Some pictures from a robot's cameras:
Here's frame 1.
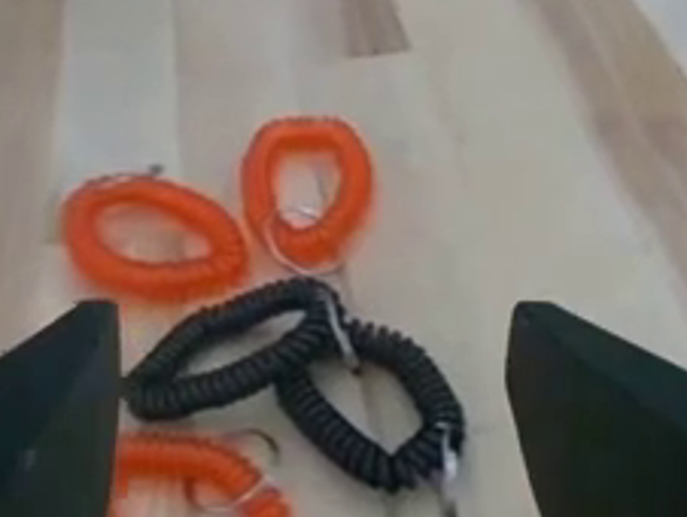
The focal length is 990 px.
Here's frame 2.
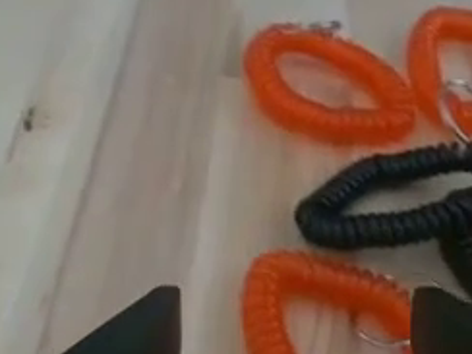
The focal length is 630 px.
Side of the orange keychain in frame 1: left.
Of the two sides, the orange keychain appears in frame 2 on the right.
